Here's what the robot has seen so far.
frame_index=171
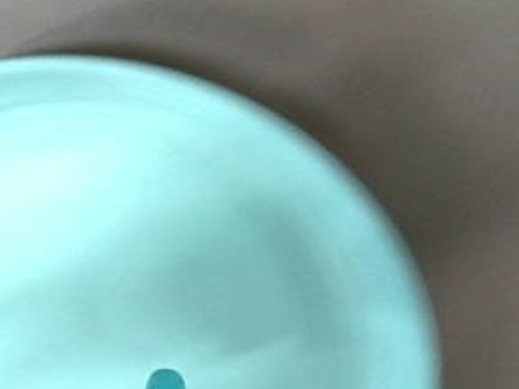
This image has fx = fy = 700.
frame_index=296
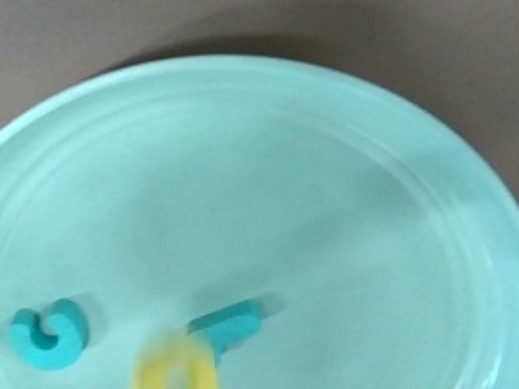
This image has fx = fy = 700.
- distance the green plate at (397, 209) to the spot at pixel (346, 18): 6 cm.
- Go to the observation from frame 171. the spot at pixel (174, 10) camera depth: 19 cm.
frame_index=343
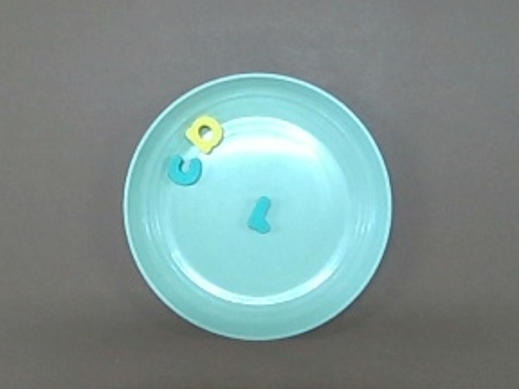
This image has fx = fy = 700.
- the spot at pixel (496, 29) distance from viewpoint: 54 cm.
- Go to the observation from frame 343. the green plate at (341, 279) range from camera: 53 cm.
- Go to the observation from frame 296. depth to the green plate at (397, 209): 22 cm.
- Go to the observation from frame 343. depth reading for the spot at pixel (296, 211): 54 cm.
